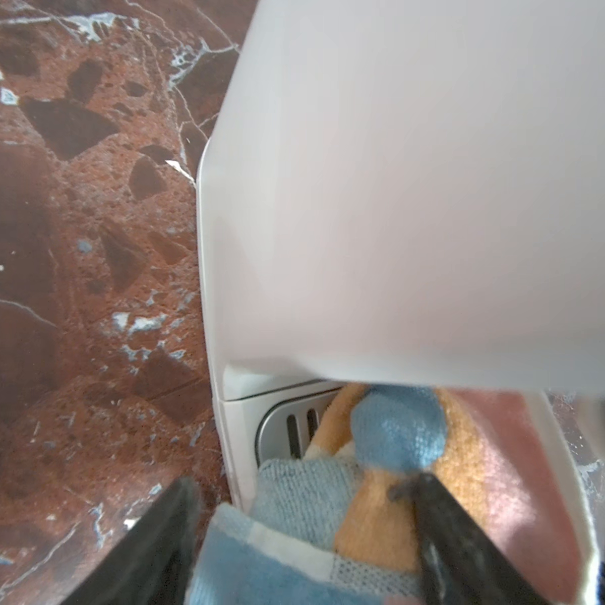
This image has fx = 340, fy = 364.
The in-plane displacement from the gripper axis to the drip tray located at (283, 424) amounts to 0.010 metres to the left and 0.028 metres down.
